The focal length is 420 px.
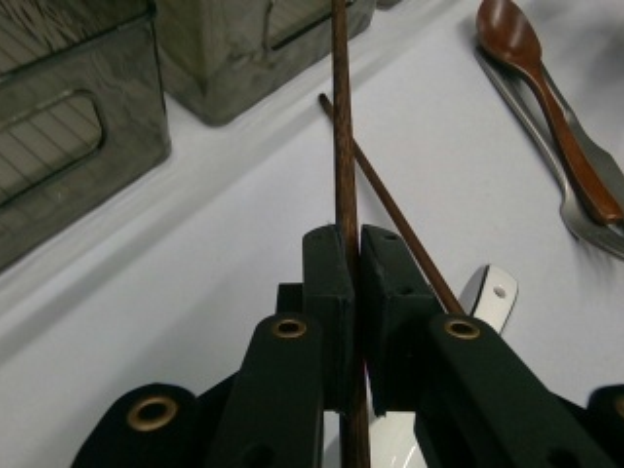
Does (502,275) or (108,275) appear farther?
(502,275)

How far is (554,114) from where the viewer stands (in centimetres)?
25.7

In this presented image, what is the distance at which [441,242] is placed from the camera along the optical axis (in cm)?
21.3

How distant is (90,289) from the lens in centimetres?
17.3

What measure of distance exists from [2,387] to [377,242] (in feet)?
0.484

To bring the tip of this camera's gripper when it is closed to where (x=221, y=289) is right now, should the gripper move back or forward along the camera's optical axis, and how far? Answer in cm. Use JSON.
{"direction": "forward", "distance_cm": 6.9}

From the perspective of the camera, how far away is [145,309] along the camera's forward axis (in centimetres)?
17.3

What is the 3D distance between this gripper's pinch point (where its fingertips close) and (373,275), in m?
0.029

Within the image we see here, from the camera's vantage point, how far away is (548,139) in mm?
253

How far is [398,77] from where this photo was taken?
27.1cm

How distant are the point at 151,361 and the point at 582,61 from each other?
0.353 meters

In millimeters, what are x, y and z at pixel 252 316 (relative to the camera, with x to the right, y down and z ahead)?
(-25, 35, 179)

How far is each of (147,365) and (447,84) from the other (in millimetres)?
240

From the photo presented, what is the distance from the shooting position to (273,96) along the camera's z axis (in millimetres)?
244

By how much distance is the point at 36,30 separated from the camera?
0.228 meters

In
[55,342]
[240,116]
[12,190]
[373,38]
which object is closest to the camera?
[55,342]

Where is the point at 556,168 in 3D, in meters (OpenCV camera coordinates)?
(0.142, -0.038, 0.244)

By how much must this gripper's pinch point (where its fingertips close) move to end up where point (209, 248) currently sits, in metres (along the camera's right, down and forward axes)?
(-0.056, -0.001, 0.077)

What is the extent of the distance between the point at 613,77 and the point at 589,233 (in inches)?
6.41

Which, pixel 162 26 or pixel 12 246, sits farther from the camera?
pixel 162 26

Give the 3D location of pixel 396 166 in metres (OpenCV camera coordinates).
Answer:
(0.047, -0.037, 0.233)

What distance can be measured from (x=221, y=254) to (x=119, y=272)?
4.3 centimetres

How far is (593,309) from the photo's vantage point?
206 millimetres

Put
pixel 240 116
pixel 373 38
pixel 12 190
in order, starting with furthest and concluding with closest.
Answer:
pixel 373 38 → pixel 240 116 → pixel 12 190

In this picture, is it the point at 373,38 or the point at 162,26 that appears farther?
the point at 373,38

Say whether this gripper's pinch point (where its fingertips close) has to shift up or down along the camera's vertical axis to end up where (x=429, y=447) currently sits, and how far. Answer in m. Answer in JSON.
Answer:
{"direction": "down", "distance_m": 0.028}

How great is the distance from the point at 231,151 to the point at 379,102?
3.83 inches
